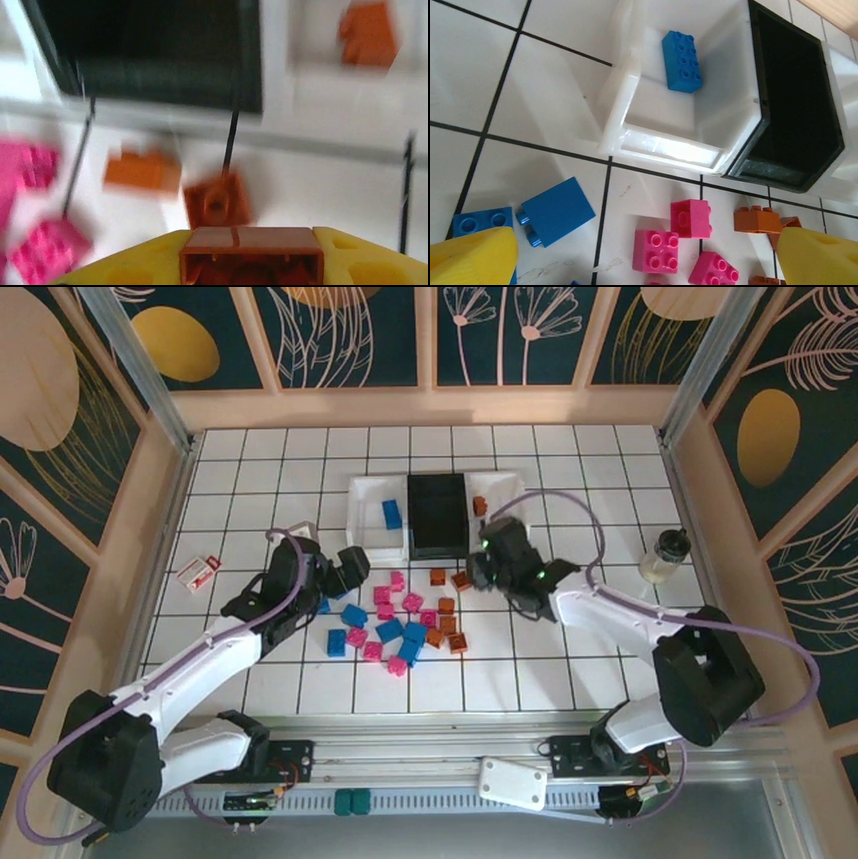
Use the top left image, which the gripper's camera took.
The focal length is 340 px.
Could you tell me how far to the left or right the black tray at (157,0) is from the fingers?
Left: 6.2 centimeters

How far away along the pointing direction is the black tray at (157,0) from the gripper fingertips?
Roughly 18.0 centimeters

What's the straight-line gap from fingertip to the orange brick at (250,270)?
Roughly 1.8 centimeters

